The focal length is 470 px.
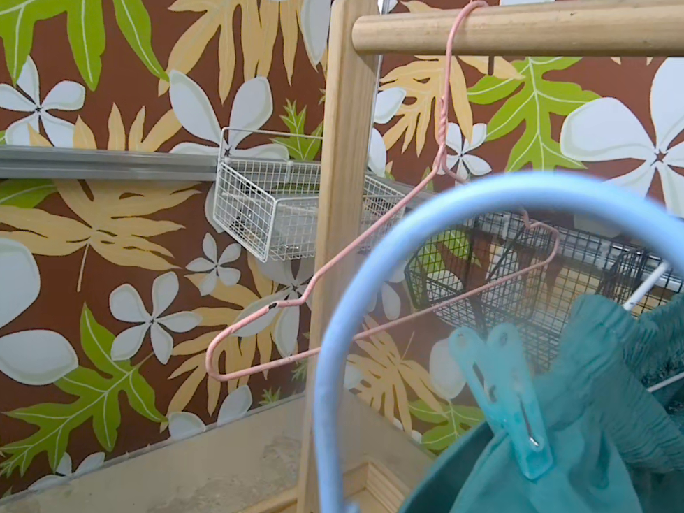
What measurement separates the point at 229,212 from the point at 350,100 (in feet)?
0.971

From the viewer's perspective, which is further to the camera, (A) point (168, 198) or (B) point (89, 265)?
(A) point (168, 198)

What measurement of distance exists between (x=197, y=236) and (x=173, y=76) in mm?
210

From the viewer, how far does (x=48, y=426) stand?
64.6 centimetres

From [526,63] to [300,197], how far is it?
359 mm

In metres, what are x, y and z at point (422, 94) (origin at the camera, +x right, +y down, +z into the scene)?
(0.128, -0.237, 0.780)

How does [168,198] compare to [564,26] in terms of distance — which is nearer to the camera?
[564,26]

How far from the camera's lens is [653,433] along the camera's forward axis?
0.727ft

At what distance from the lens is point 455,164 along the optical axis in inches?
29.05

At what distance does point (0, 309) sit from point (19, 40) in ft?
0.952

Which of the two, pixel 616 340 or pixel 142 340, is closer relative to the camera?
pixel 616 340

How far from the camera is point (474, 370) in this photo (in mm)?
176

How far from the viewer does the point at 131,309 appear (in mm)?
685

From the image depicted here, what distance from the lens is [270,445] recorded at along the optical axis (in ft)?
2.461

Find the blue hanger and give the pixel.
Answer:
(573, 194)

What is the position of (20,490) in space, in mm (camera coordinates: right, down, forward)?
(-466, 317, 644)

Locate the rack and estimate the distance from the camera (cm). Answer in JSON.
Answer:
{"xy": [682, 20], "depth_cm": 24.9}

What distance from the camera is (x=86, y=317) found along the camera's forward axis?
64.4cm

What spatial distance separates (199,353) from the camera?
786 millimetres
